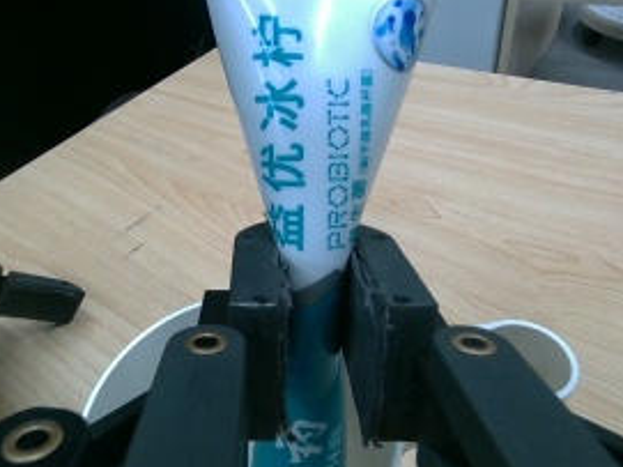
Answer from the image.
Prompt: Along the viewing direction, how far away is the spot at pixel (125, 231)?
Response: 32.4 centimeters

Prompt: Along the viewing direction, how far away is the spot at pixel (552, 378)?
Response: 12.0 centimeters

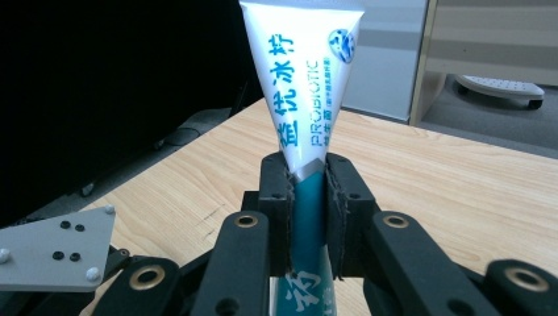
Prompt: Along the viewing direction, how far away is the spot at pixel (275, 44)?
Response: 8.8 centimeters

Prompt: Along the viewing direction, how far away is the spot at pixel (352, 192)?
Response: 7.8 centimeters

